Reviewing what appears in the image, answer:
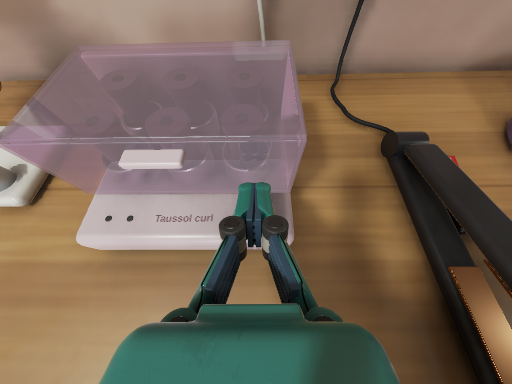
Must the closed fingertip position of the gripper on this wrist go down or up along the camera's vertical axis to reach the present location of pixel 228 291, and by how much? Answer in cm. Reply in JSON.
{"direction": "down", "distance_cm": 3.9}

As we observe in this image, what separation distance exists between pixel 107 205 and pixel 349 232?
246 mm

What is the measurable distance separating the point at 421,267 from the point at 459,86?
0.333 m

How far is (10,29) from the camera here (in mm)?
275

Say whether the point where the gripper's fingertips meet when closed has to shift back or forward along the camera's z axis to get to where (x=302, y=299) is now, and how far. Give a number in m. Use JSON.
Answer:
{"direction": "back", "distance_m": 0.063}

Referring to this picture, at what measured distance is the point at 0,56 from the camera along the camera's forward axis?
0.308m

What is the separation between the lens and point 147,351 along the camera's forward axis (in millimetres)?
44

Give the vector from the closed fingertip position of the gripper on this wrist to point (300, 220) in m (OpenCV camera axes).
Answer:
(0.051, 0.022, 0.066)

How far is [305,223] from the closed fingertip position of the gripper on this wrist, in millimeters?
89

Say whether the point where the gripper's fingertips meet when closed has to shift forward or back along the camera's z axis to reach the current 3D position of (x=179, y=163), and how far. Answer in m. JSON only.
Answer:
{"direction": "back", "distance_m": 0.024}

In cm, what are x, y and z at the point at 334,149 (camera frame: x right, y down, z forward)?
(10.8, -5.8, 24.7)

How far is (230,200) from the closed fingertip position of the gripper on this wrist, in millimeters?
42

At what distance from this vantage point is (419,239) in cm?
18.6

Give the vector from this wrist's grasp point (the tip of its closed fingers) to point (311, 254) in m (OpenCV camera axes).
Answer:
(0.058, 0.054, 0.049)

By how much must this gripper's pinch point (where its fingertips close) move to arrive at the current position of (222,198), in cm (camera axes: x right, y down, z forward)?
(-3.1, -0.4, 3.6)

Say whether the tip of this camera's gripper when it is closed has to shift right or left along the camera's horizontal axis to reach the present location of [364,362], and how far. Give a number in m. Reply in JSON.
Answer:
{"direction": "right", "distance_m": 0.026}

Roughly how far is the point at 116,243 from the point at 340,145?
28.0 cm

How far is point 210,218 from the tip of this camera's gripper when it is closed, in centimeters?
5.1

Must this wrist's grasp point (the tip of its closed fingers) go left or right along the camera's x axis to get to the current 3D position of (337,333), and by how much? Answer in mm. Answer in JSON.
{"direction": "right", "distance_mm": 22}

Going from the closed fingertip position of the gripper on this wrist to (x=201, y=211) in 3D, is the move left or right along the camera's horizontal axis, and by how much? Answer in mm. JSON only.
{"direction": "left", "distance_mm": 50}
